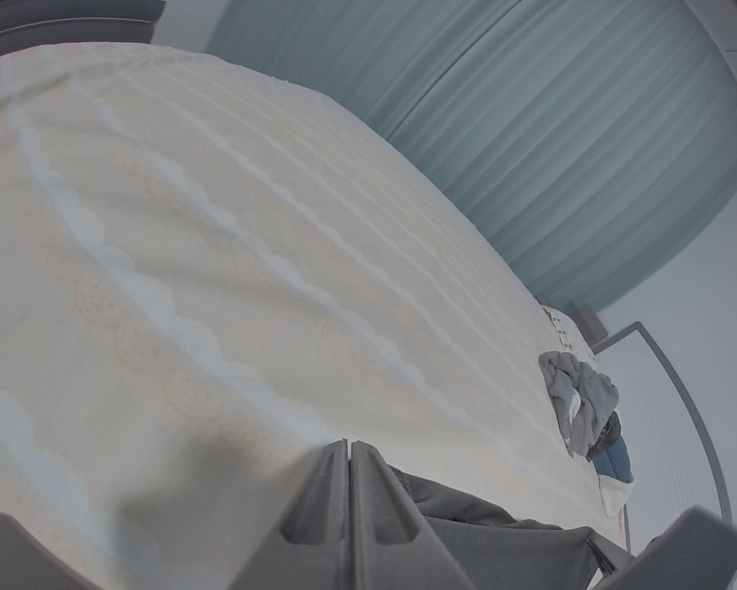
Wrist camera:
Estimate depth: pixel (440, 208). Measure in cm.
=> approx. 69.4 centimetres
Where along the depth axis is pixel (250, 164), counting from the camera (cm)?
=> approx. 20.8 centimetres
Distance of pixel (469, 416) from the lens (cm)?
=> approx. 18.7 centimetres
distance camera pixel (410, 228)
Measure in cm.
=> approx. 37.9 centimetres
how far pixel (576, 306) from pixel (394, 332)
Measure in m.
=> approx. 1.887 metres
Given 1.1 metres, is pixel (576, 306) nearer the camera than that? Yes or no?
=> no
